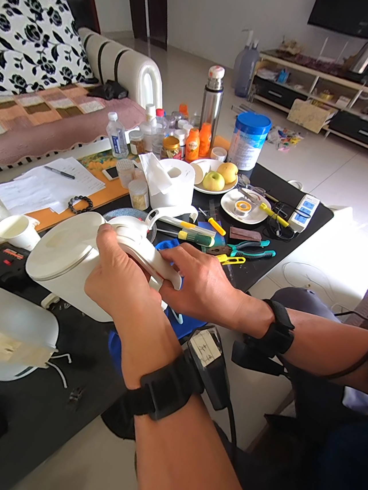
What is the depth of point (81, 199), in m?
0.630
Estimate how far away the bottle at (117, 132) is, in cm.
76.6
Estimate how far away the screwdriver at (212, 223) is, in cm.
63.8
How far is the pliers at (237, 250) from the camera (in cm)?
57.7
